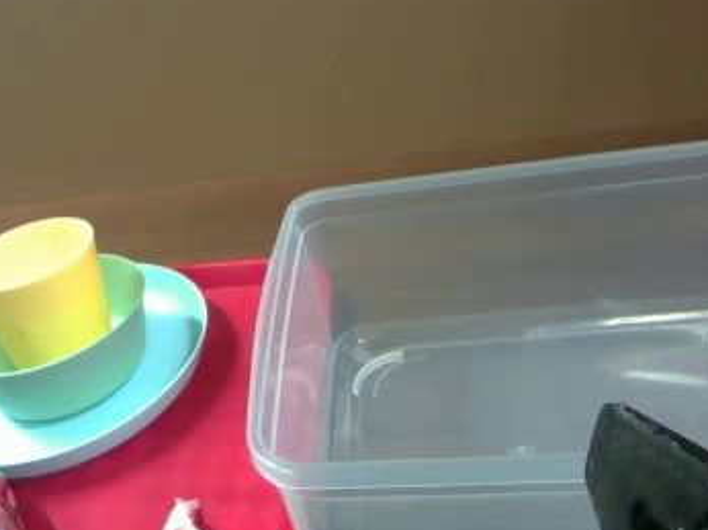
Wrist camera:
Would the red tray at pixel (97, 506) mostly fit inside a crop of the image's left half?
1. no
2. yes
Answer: 2. yes
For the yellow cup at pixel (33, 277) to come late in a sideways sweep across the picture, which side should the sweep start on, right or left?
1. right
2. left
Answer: 1. right
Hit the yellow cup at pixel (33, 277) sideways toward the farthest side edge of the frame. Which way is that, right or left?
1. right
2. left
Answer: 1. right
